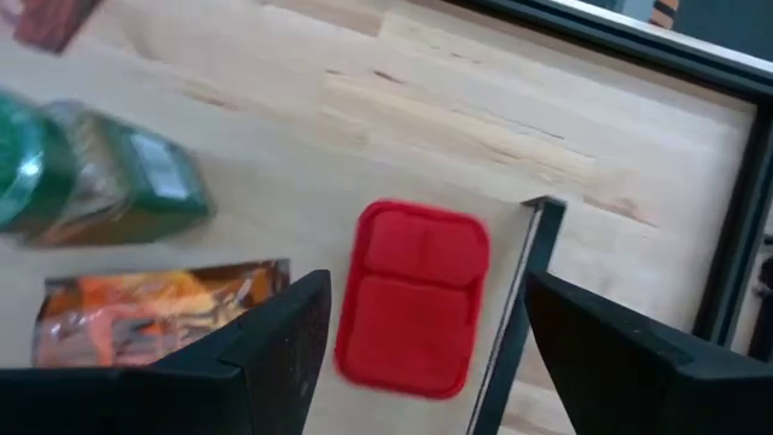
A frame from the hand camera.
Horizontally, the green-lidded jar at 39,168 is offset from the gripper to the left.
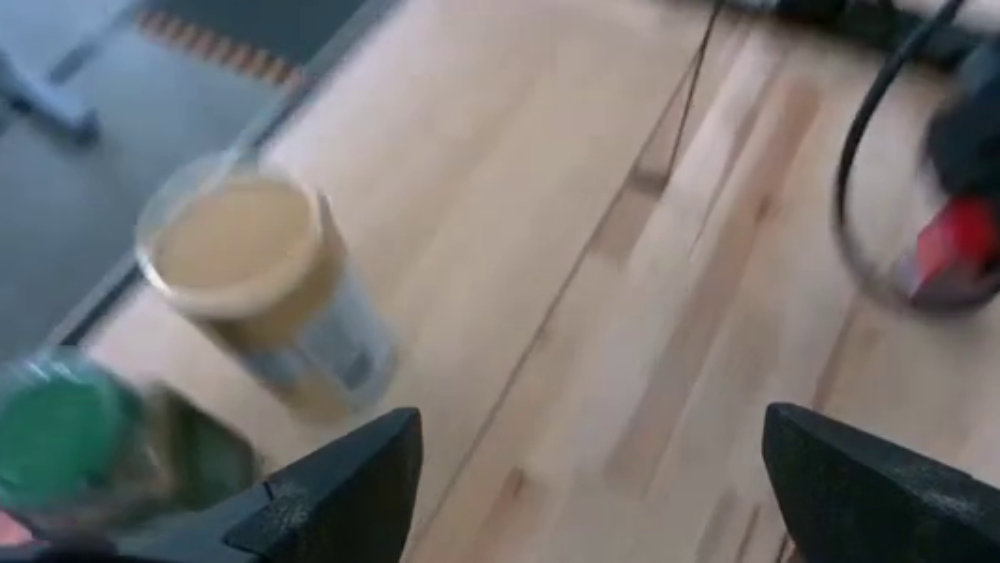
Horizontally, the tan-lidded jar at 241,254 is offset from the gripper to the left.
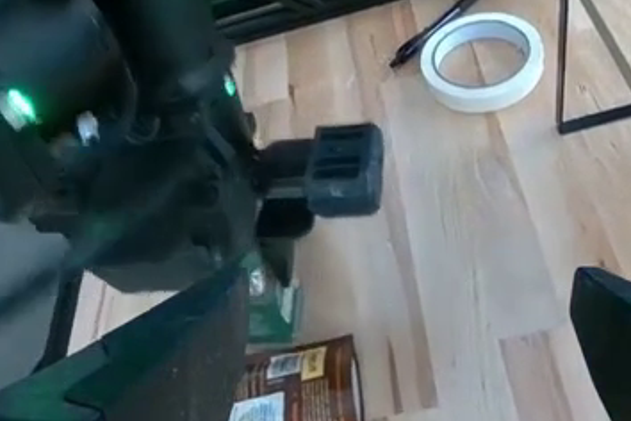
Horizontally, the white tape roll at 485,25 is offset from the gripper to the right.
